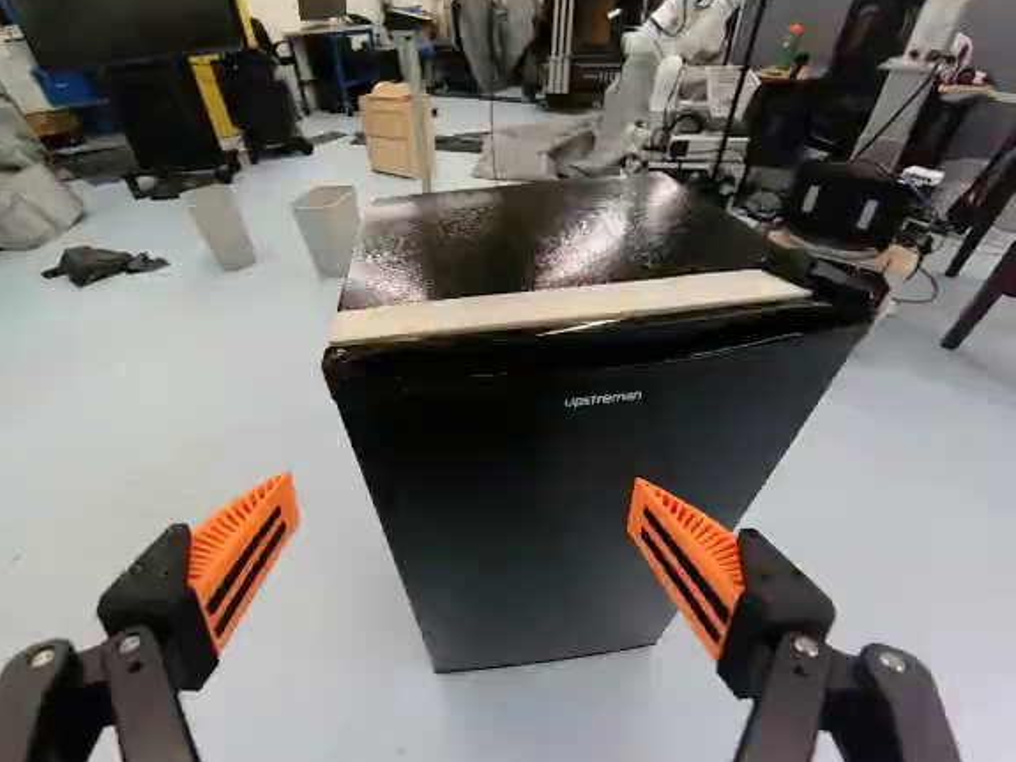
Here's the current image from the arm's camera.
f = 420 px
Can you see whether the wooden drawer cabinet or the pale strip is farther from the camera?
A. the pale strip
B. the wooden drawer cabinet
B
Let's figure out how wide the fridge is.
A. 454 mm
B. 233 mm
A
